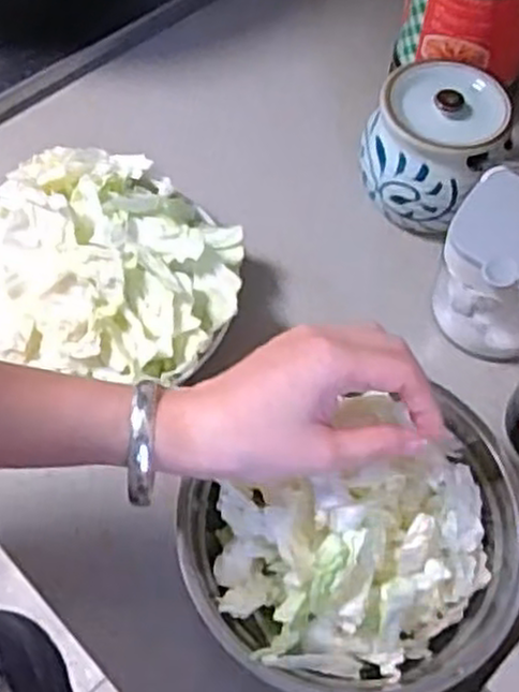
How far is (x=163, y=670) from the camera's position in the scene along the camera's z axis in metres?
0.452

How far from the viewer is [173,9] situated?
2.439 feet

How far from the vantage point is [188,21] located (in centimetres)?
74.7

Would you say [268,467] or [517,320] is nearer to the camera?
[268,467]

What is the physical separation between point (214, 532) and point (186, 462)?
11.9 cm

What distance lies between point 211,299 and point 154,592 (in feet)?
0.587

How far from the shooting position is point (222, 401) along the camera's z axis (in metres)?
0.354

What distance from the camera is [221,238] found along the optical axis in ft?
1.772

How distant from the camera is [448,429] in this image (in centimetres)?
47.0

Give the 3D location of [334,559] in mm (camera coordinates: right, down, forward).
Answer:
(36, 101, 384)

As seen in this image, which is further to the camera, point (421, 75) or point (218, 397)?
point (421, 75)

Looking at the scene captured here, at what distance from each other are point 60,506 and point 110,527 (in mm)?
34

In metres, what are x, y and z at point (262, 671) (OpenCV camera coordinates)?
(0.002, 0.157, 0.395)

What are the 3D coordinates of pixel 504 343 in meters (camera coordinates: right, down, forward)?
(0.166, -0.002, 0.532)

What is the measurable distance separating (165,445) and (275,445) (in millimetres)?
48

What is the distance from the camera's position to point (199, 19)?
29.53 inches

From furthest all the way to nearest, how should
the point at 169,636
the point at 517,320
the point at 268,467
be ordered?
1. the point at 517,320
2. the point at 169,636
3. the point at 268,467

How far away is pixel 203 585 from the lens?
0.424 meters

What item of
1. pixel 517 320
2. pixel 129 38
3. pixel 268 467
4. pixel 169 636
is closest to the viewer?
pixel 268 467

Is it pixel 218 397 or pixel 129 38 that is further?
pixel 129 38

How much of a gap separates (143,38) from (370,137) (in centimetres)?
28.3

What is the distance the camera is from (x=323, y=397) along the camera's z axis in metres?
0.353

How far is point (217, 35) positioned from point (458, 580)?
0.544 metres
